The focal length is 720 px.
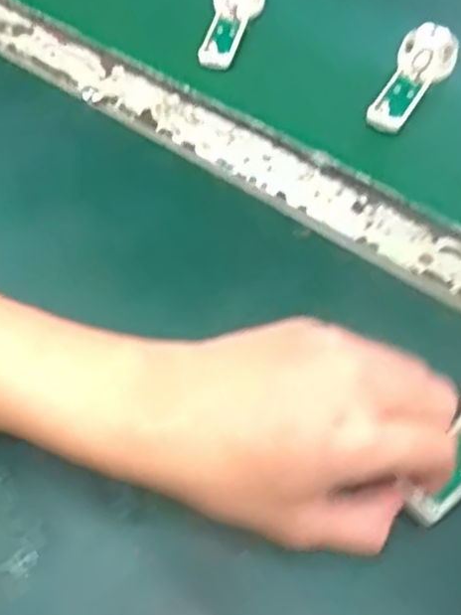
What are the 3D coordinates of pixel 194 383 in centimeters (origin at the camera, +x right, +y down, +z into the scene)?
(-1.5, 3.1, 29.8)

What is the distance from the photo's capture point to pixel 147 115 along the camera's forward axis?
49.2 cm

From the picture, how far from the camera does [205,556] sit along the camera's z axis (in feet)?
1.137

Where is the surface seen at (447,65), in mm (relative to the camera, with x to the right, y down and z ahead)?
(151, -169, 496)

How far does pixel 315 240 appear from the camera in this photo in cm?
43.6

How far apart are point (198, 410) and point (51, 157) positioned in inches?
10.00

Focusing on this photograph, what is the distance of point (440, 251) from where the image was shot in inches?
16.93

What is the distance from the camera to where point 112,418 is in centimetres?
29.4

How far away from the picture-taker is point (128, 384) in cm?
30.2

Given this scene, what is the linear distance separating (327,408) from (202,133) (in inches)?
10.69

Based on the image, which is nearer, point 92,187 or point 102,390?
point 102,390

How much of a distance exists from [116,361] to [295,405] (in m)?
0.084

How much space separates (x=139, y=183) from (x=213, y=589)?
24.4 centimetres

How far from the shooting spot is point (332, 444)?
0.271 meters

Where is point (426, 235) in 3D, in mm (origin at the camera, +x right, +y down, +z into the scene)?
(119, -44, 438)

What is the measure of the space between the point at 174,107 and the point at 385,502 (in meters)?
0.310

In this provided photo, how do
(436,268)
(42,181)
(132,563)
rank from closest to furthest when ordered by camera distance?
1. (132,563)
2. (436,268)
3. (42,181)

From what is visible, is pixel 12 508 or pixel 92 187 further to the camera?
pixel 92 187

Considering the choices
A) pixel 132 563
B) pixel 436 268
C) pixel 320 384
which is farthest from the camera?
pixel 436 268

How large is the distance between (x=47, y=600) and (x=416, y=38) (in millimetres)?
428

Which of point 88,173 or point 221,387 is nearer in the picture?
point 221,387

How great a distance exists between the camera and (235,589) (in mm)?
342

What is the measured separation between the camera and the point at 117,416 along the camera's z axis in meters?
0.294
